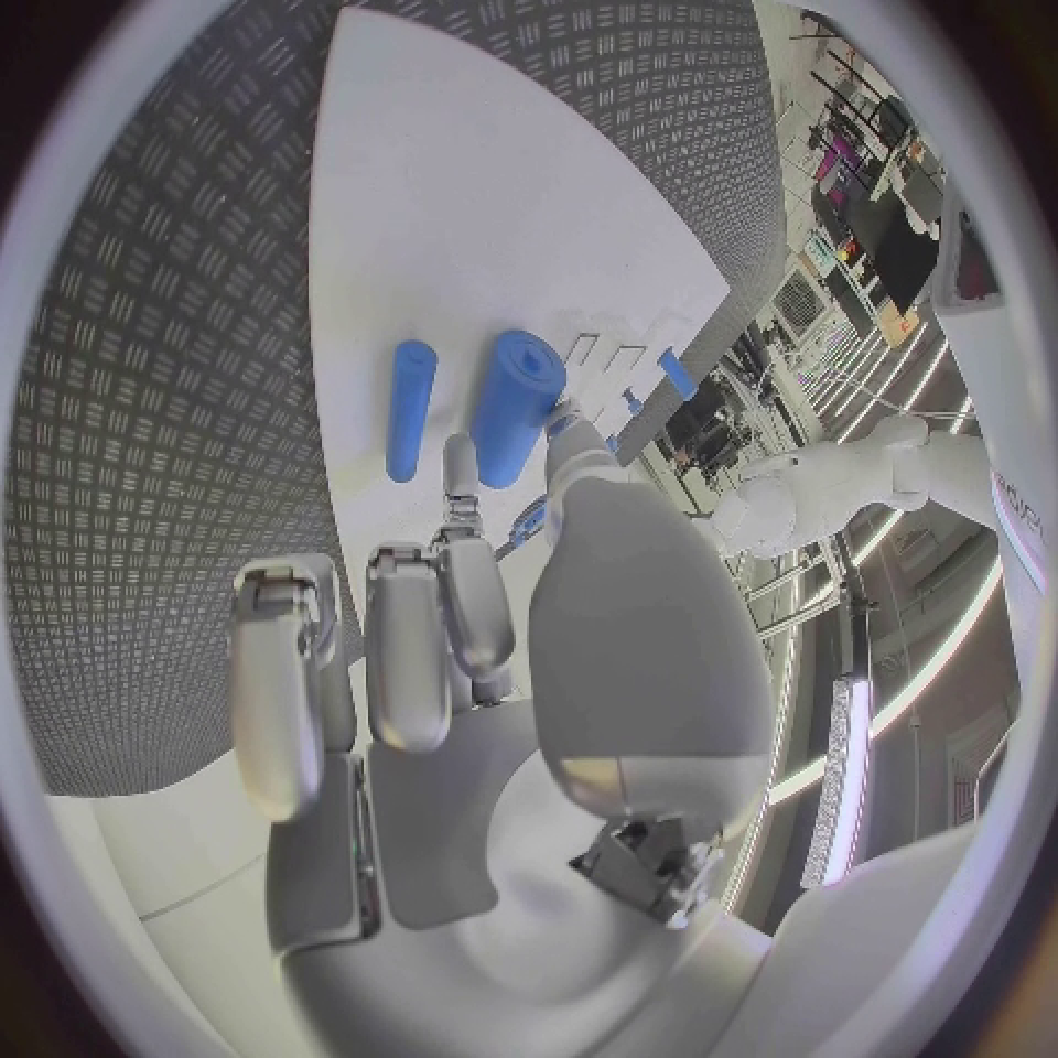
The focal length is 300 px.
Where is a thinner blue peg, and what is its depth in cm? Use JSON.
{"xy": [413, 404], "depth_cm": 9.4}
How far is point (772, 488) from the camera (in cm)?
31.5
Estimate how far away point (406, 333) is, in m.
0.088
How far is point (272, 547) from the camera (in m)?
0.115
